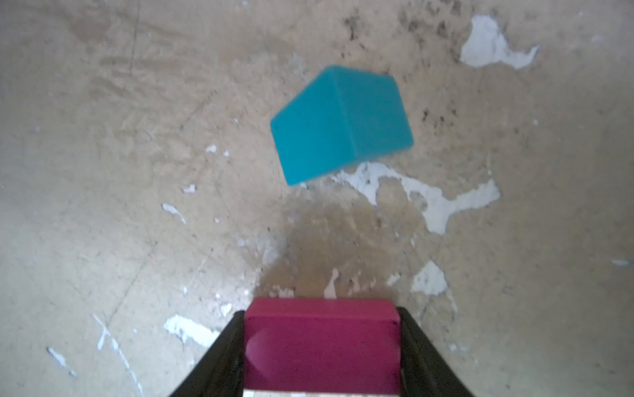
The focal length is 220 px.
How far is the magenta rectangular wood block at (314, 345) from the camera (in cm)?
7.9
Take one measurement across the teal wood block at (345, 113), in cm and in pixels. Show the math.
True size ≈ 5.7 cm
Edge pixels: (273, 137), (400, 96)
Apparent size = √((400 - 273)² + (137 - 96)²) = 133 px
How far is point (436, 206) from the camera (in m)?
0.097
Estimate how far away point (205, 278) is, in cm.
10.4
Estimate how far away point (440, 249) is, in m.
0.098
